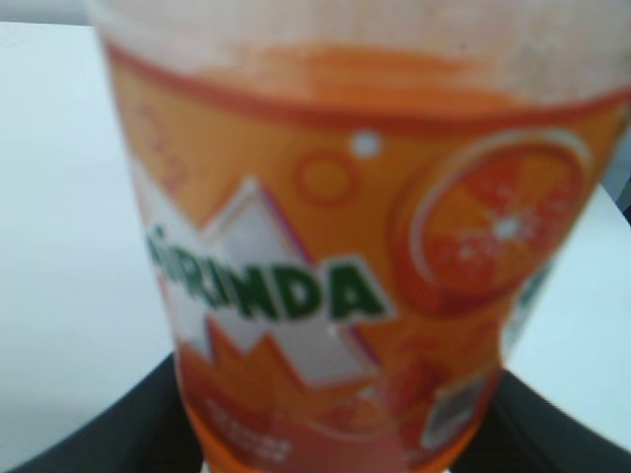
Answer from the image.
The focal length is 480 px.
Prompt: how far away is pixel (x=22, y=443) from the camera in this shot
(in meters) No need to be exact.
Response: approximately 0.17m

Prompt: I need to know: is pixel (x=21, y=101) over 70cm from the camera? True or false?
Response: false

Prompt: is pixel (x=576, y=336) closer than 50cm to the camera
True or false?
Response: true

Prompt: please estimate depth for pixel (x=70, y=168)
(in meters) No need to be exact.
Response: approximately 0.29m

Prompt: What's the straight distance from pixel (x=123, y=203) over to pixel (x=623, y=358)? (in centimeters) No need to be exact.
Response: approximately 26cm

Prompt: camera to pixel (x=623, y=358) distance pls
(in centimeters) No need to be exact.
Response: approximately 21cm

